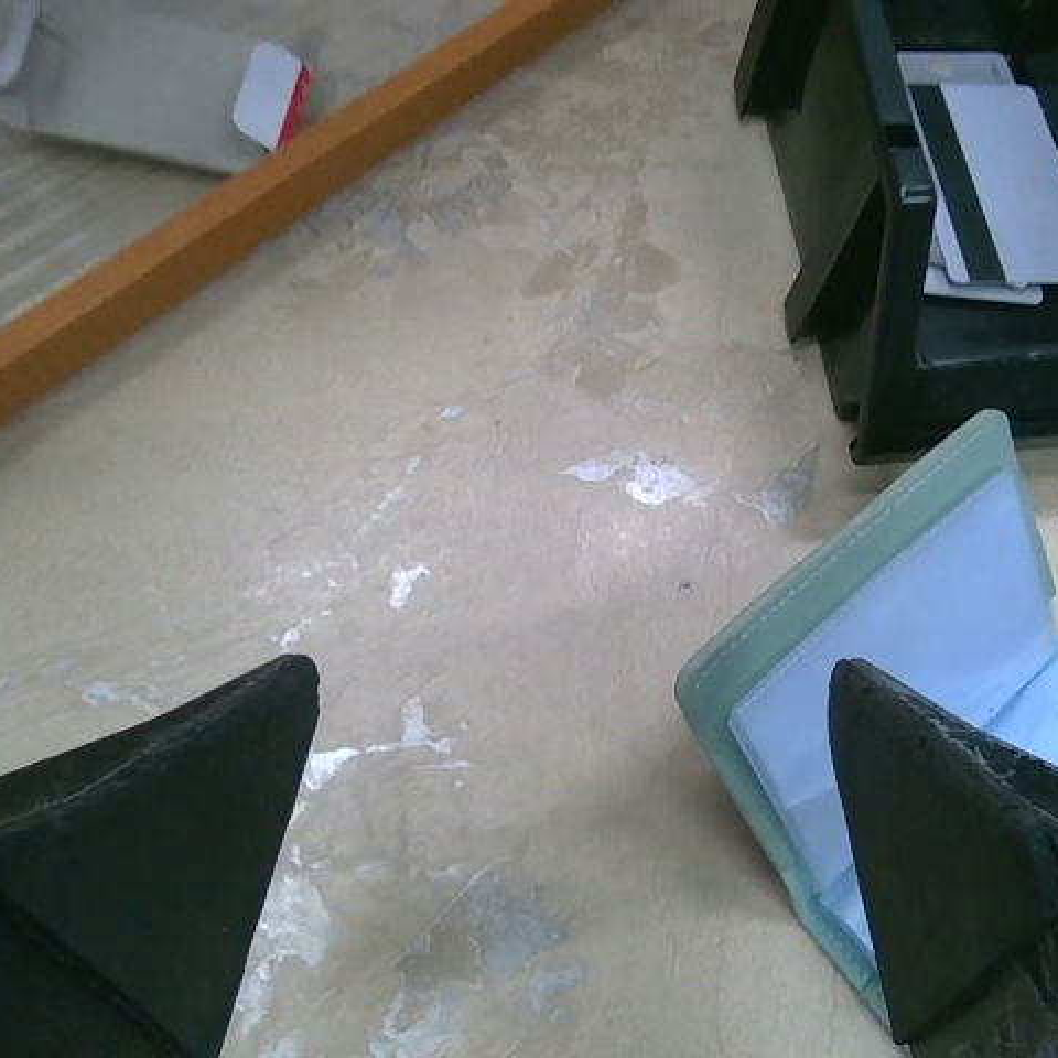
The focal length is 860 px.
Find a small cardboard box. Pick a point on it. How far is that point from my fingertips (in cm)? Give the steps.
Where the fingertips would meet: at (573, 681), depth ≈ 14.8 cm
Small cardboard box: at (148, 91), depth ≈ 25.3 cm
Ahead = object depth - fingertip depth = 25.3 - 14.8 = 10.5 cm
Right of the fingertips ≈ -13.3 cm
Down from the fingertips ≈ -15.7 cm
Distance = √(ahead² + right² + down²) = √(10.5² + (-13.3)² + (-15.7)²) = 23.1 cm
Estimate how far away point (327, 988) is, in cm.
19.0
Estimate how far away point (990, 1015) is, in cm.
8.6
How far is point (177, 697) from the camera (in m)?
0.208
